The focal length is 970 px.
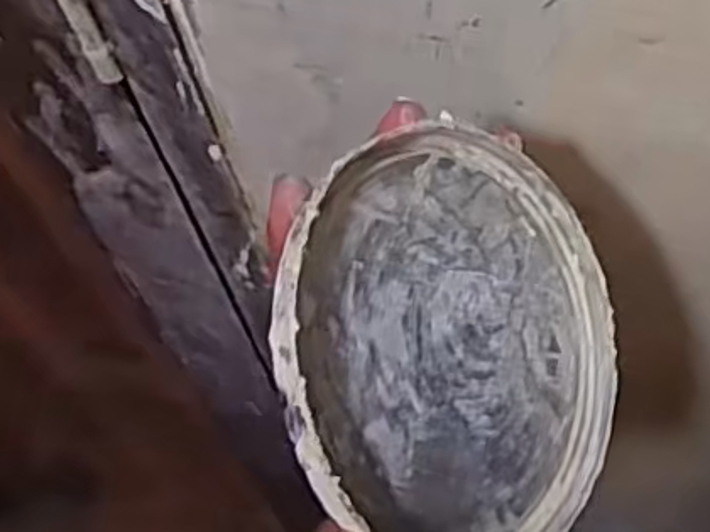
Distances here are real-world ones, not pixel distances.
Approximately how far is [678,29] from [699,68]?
0.080ft

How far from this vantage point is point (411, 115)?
0.328 meters

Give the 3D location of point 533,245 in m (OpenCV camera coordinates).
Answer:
(0.069, -0.008, 0.368)

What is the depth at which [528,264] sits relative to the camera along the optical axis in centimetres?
36.5

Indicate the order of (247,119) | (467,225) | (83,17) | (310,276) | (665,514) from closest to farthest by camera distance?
(310,276) < (467,225) < (83,17) < (247,119) < (665,514)

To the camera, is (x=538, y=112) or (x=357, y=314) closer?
(x=357, y=314)

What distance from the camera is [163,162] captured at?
531mm

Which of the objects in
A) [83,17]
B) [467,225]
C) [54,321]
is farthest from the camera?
[54,321]

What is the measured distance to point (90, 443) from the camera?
208.4 cm

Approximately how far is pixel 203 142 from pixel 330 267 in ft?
0.701

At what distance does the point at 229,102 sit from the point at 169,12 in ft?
0.184

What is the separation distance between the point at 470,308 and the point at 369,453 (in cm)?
6.9

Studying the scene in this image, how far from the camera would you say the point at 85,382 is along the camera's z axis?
2054mm

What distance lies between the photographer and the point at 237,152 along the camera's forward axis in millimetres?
501

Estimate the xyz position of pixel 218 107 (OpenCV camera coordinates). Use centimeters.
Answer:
(-6.2, -7.5, 47.3)

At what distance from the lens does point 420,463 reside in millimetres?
317

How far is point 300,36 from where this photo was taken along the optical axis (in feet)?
1.392

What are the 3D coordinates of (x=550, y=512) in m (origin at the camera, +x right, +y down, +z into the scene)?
(0.072, 0.091, 0.351)

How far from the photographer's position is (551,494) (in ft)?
1.165

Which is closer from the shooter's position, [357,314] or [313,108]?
[357,314]

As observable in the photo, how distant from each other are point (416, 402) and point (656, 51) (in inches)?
7.35

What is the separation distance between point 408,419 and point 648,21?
0.191 metres

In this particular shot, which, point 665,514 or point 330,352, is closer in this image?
point 330,352
